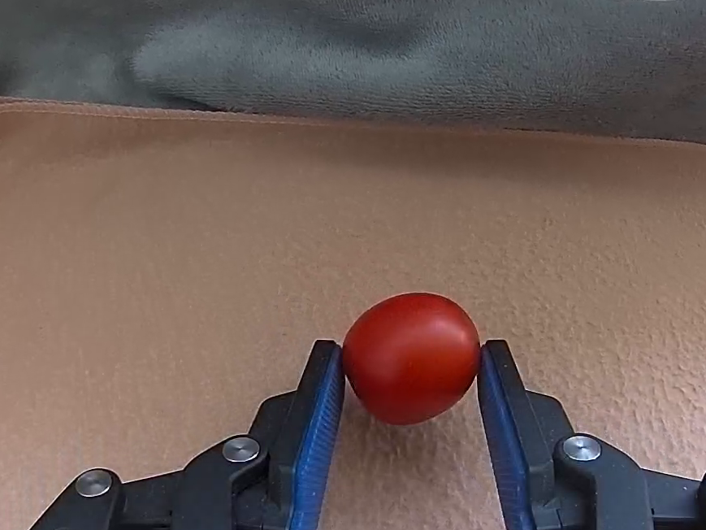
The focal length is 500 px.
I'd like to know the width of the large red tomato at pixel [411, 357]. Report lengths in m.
0.03 m
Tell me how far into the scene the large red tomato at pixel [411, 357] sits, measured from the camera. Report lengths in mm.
108 mm
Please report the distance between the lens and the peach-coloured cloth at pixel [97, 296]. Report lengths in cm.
13 cm
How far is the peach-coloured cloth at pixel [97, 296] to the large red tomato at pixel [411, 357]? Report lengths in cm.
10 cm
